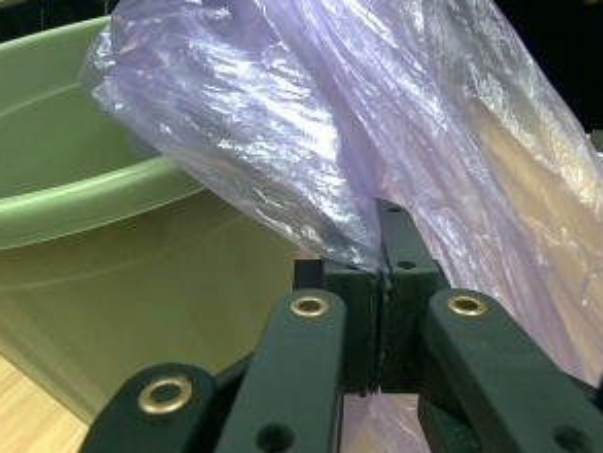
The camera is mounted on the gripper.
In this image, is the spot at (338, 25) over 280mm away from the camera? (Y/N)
N
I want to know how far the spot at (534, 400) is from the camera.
about 53mm
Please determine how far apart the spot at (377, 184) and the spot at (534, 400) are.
about 66mm
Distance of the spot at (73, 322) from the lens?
about 144mm
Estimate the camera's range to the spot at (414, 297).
about 83mm
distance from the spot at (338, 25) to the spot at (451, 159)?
about 53mm
